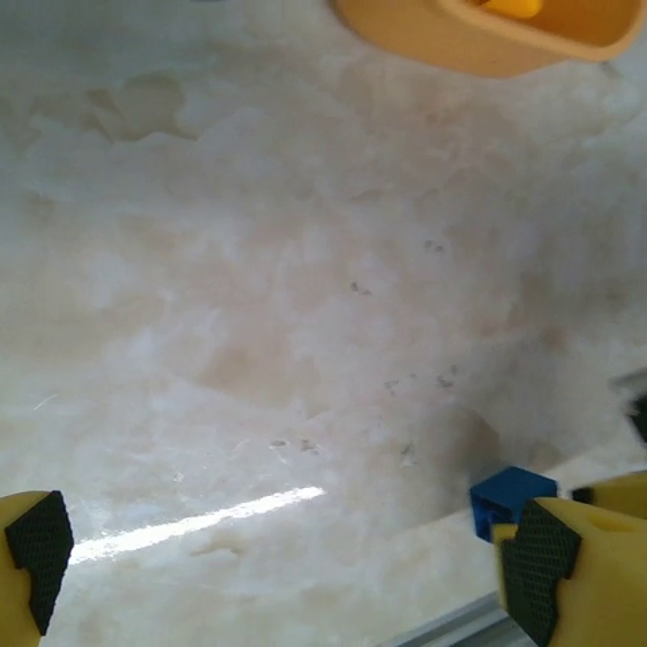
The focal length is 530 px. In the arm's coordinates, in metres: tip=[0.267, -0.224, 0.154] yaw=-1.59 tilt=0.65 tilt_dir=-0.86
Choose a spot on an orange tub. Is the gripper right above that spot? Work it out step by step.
Orange tub: at (473, 33)
Spot straight below the gripper: (122, 397)
Offset right in the picture ≈ 0.130 m
Offset up in the picture ≈ 0.153 m
Picture right, in the arm's axes = (cos(yaw), sin(yaw)) = (cos(-1.59), sin(-1.59)) = (-0.019, -1.000)
Picture up, in the arm's axes = (-sin(yaw), cos(yaw)) = (1.000, -0.019)
Move = offset right × picture right + offset up × picture up = 0.130 × (-0.019, -1.000) + 0.153 × (1.000, -0.019) = (0.151, -0.133) m
Goal = tip + move = (0.267, -0.224) + (0.151, -0.133) = (0.418, -0.357) m
Length of the move = √(0.151² + (-0.133)²) = 0.201 m
Lined up (within 0.02 m)? 0.201 ≥ 0.02, so no
